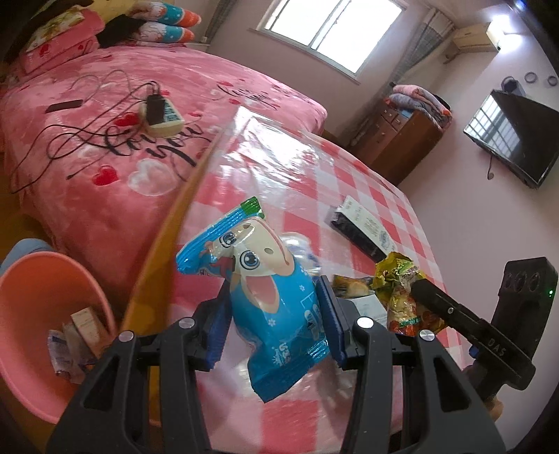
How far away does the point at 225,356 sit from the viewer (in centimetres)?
14.1

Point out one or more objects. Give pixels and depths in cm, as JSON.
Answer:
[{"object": "blue snack bag", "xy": [268, 297], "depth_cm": 8.8}]

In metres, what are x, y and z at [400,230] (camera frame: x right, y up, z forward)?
(0.286, -0.005, 0.436)

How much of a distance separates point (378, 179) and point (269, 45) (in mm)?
2518

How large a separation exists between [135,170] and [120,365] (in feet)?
1.232

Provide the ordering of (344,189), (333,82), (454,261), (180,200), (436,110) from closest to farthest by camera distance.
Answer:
(180,200)
(344,189)
(454,261)
(436,110)
(333,82)

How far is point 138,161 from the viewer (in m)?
0.337

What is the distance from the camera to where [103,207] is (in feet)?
0.819

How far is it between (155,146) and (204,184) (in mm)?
270

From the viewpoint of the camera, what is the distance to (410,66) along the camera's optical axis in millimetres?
1509

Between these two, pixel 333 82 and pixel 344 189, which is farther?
pixel 333 82

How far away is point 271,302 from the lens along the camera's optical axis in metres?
0.088

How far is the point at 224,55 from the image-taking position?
6.748 feet

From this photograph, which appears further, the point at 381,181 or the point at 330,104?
the point at 330,104

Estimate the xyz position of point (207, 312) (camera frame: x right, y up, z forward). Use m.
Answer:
(-0.028, -0.034, 0.078)

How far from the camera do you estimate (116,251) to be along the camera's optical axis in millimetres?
243

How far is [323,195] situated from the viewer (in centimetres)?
36.3

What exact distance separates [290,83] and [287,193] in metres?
2.546
